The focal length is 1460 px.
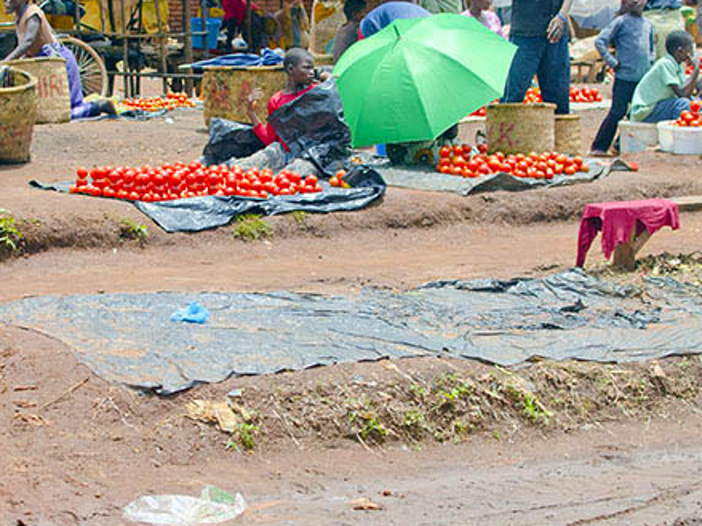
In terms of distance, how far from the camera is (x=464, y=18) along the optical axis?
11.1 m

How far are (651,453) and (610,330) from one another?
1.07m

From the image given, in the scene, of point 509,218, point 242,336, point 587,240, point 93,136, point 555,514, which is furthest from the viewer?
point 93,136

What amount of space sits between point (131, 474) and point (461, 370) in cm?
175

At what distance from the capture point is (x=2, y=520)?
5.27m

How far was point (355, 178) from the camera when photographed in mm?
10705

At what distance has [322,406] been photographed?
6412 millimetres

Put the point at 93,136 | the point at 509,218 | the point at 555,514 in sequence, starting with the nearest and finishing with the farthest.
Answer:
the point at 555,514 → the point at 509,218 → the point at 93,136

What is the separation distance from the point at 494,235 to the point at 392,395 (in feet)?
13.7

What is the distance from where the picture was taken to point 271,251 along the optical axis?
9.70 metres

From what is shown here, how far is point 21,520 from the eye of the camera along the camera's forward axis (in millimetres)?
5276

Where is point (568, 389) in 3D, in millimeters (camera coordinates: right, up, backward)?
(1009, -588, -6937)

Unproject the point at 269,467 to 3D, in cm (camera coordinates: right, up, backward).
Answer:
(-34, -85, -605)

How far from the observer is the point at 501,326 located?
24.5 ft

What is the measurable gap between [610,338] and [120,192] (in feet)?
13.2

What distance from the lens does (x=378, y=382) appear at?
6592 mm

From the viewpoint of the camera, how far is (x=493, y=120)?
11928 mm

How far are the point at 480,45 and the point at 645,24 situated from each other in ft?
8.46

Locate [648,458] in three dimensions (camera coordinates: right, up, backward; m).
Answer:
(1.30, -0.85, -6.55)

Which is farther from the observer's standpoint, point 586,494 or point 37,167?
point 37,167

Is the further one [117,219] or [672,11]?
[672,11]

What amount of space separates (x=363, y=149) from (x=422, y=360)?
577 centimetres
